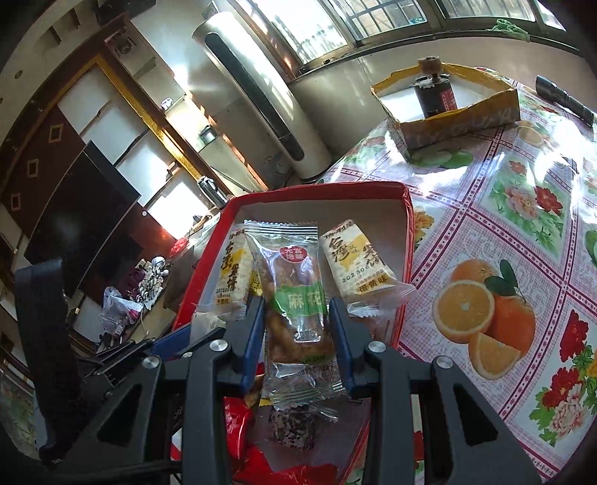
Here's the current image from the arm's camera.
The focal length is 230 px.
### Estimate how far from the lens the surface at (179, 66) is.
The depth is 124.5 centimeters.

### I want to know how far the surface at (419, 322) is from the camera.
About 13.1 centimeters.

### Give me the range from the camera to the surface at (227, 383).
The surface at (227, 383) sits about 5.9 centimeters away.

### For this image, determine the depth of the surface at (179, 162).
161.3 centimeters.

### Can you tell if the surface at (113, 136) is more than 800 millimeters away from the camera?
yes

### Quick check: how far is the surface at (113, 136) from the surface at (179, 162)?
It's about 67.2 centimeters.

